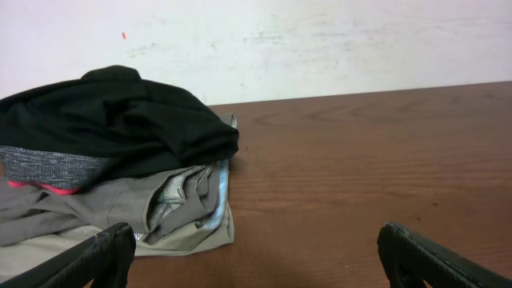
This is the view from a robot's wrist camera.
### Could you work out how far sideways the hand must move to line up with the black garment seen at (110, 115)?
14.6 centimetres left

### gripper pushed 13 centimetres where it points... still short of the black garment seen at (110, 115)?
yes

